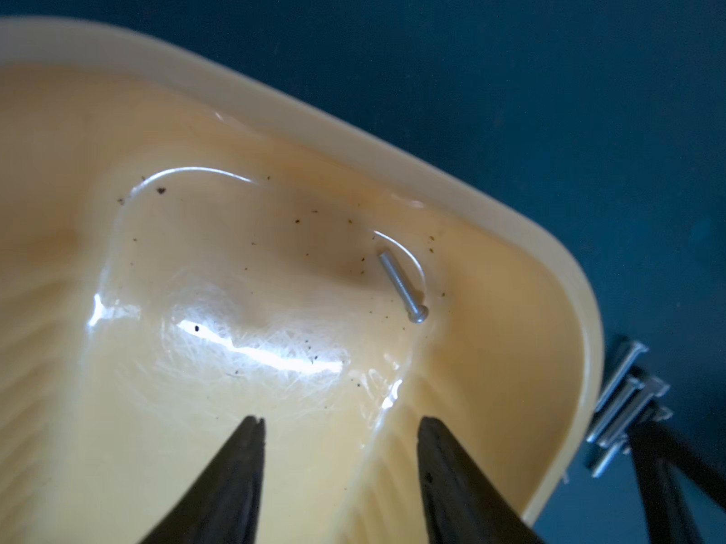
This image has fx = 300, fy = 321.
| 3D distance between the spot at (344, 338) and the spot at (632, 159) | 0.148 meters. |
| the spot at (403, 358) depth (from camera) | 0.143 meters. |
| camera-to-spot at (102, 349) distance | 0.113 meters. |
